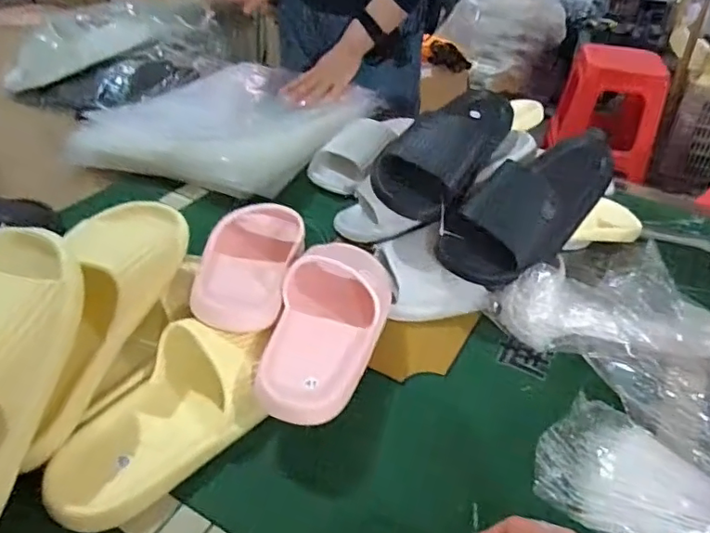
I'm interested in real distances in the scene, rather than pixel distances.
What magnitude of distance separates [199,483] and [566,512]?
11.75 inches

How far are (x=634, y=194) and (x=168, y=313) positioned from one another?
28.05 inches

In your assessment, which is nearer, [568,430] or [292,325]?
[568,430]

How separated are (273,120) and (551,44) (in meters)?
2.163

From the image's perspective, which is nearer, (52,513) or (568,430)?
(52,513)

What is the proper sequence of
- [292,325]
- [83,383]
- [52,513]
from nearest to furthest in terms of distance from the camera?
[52,513], [83,383], [292,325]

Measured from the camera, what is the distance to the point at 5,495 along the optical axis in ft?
1.335

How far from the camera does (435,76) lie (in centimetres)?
219.3

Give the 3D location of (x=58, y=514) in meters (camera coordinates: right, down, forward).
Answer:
(-0.216, 0.182, 0.419)

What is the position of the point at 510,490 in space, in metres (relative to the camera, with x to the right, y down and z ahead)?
(0.132, 0.189, 0.463)

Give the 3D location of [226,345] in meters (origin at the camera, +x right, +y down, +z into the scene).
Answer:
(-0.114, 0.071, 0.504)

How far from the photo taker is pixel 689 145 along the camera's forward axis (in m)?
2.201

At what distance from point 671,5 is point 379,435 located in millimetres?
2620

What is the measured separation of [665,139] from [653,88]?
0.462 meters

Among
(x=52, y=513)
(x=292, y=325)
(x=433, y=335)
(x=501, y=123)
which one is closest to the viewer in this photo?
(x=52, y=513)

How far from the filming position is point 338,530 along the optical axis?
1.422ft

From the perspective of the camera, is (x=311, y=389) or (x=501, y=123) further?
(x=501, y=123)

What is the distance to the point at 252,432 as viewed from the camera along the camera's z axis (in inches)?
19.37

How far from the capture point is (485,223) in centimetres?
61.0

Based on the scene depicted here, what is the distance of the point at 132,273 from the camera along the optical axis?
0.488 metres

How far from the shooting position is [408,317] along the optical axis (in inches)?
24.32

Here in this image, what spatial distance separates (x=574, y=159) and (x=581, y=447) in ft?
1.178

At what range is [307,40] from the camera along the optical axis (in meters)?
1.135
